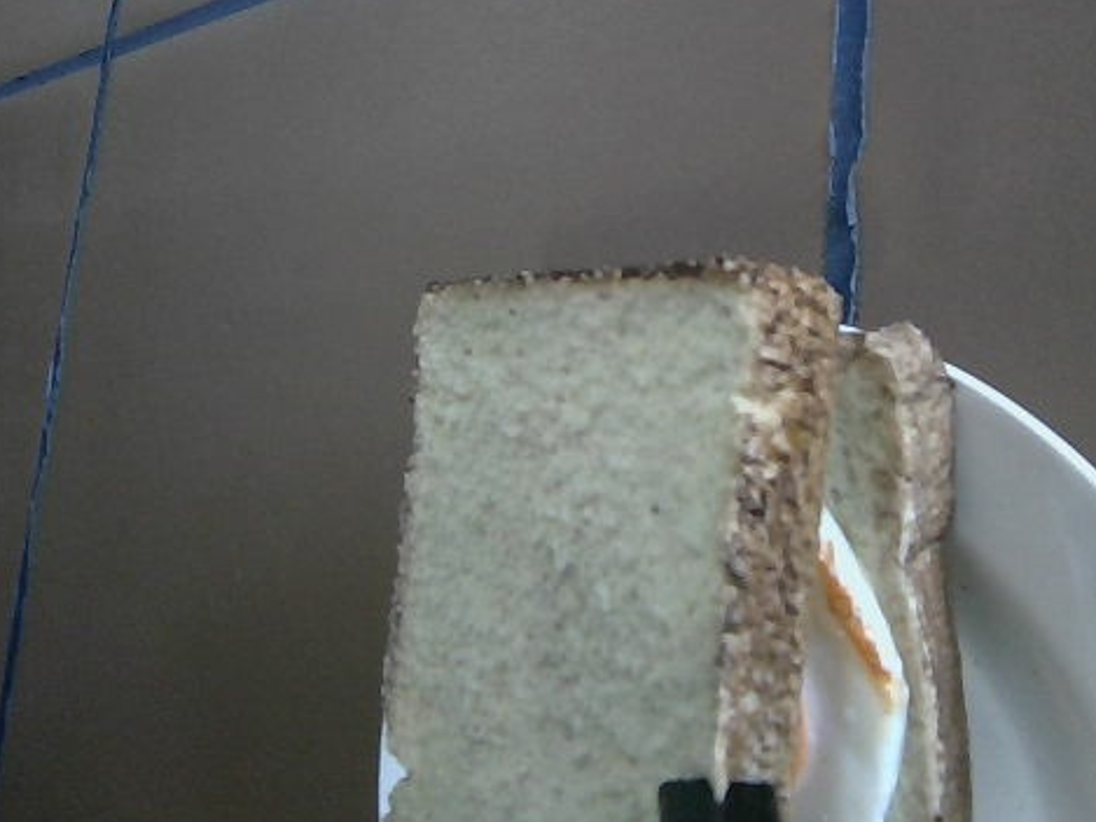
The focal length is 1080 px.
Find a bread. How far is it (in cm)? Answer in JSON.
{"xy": [608, 547], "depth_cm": 13.6}
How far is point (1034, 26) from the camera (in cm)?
23.1
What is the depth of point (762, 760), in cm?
12.9
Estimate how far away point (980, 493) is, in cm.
18.9
